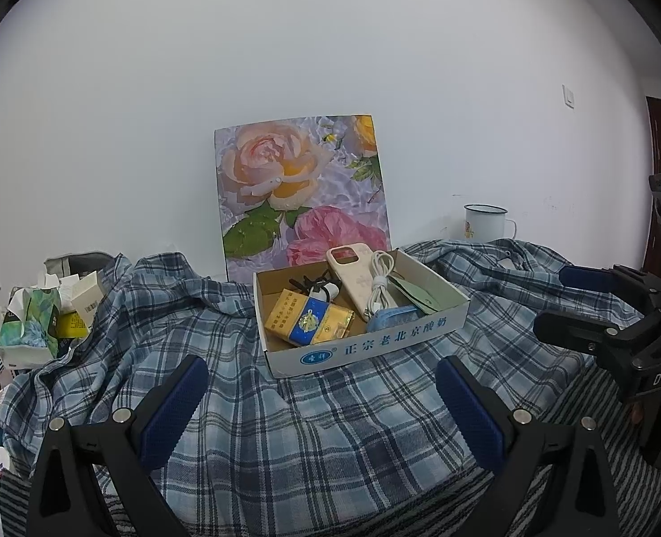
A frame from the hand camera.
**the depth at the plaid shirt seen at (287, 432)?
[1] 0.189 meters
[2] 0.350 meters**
[1]

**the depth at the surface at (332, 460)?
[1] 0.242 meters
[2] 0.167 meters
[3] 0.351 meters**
[2]

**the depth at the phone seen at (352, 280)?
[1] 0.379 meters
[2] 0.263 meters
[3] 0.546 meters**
[1]

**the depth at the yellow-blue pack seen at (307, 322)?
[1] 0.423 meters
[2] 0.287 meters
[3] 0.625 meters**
[2]

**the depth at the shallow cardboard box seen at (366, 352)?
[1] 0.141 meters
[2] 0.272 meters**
[2]

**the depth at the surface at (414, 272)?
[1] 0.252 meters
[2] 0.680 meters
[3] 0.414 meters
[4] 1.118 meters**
[3]

